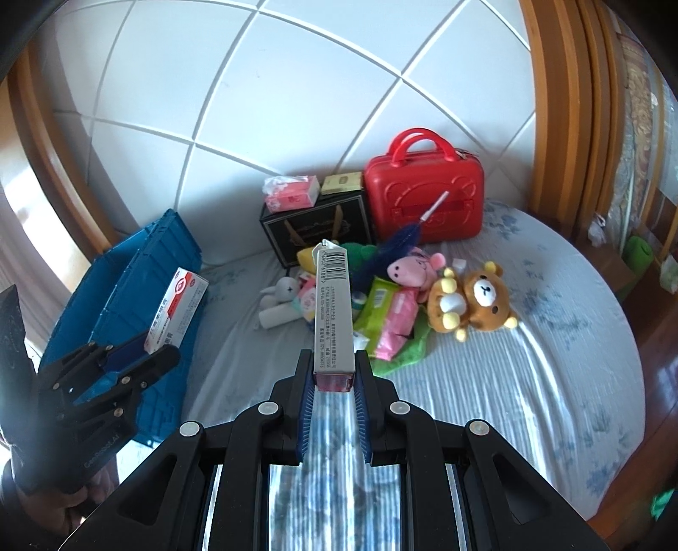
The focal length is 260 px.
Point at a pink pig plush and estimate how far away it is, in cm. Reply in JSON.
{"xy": [409, 267], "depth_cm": 47.2}
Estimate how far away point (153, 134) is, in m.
0.525
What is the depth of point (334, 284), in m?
0.129
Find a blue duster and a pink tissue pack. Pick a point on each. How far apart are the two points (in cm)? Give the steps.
Blue duster: at (394, 243), depth ≈ 53.4 cm
Pink tissue pack: at (292, 193), depth ≈ 58.1 cm
Offset across the image ≈ 26.0 cm
Depth offset = 58.1 - 53.4 = 4.7 cm
Distance = √(offset across the image² + depth offset²) = √(26.0² + 4.7²) = 26.4 cm
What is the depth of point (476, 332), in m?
0.470
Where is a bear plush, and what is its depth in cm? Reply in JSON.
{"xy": [474, 299], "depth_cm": 42.8}
